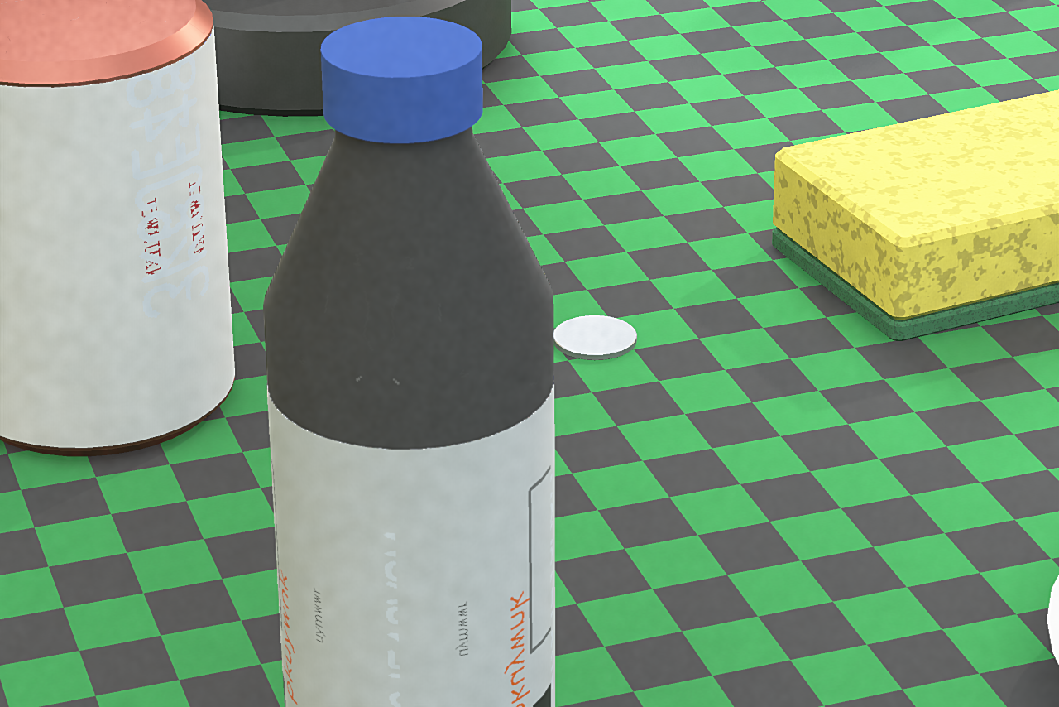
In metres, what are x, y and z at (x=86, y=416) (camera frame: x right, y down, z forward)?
(-0.113, 0.016, 0.747)

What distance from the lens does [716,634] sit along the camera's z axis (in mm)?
683

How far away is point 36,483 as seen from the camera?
74.6 cm

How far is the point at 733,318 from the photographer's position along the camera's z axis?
824 mm

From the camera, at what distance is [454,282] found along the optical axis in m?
0.55

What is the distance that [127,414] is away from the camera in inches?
29.52

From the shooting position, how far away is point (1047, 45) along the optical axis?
3.282 ft

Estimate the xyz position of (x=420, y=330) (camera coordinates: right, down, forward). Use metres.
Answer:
(-0.020, -0.004, 0.544)

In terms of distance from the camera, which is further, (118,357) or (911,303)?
(911,303)

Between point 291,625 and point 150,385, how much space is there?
6.86 inches

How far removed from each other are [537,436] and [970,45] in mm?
474

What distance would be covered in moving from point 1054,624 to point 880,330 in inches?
6.76

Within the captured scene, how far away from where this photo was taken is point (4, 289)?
2.407 feet

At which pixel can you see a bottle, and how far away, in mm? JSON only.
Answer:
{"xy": [411, 398], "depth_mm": 547}

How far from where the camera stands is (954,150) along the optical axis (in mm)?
847

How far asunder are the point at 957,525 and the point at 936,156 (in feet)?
0.51

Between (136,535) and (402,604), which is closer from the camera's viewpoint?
(402,604)

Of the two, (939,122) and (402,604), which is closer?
(402,604)
